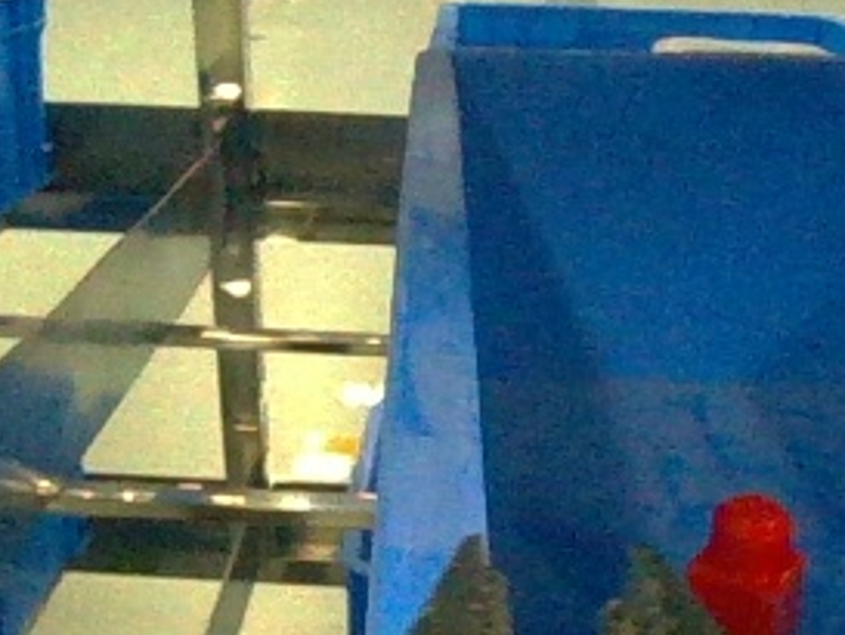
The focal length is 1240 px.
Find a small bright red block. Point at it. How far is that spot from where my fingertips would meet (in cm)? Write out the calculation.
Where the fingertips would meet: pixel (550, 579), depth ~ 10.1 cm
Small bright red block: pixel (753, 580), depth ~ 39.8 cm
Ahead = object depth - fingertip depth = 39.8 - 10.1 = 29.7 cm
Right of the fingertips ~ 9.1 cm
Down from the fingertips ~ 6.8 cm
Straight-line distance = sqrt(ahead**2 + right**2 + down**2) = sqrt(29.7**2 + 9.1**2 + 6.8**2) = 31.8 cm
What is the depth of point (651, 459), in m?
0.560
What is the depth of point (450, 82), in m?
0.536
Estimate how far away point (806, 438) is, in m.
0.583
